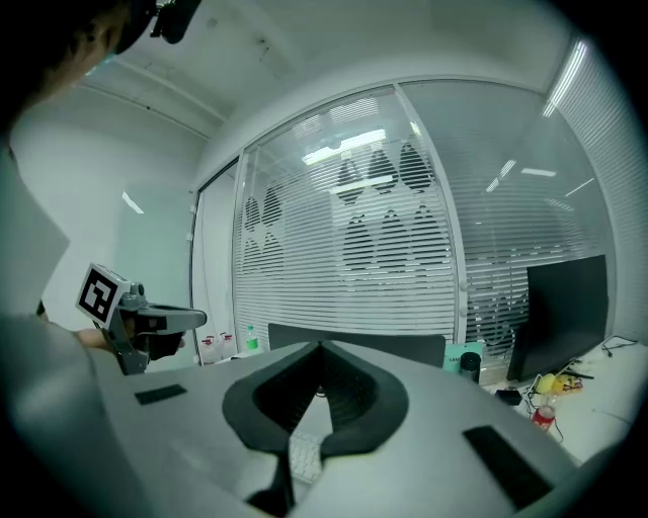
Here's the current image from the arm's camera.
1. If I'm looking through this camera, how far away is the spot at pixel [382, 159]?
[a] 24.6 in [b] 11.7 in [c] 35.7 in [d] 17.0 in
[a]
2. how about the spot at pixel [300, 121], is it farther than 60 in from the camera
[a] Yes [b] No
[b]
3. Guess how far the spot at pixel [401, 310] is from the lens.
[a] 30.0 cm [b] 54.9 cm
[b]
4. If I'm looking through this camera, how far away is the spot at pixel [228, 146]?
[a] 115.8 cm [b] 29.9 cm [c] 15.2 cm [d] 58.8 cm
[a]
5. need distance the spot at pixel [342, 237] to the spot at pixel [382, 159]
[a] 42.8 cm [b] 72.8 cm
[a]
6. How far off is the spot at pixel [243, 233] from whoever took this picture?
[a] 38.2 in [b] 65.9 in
[a]
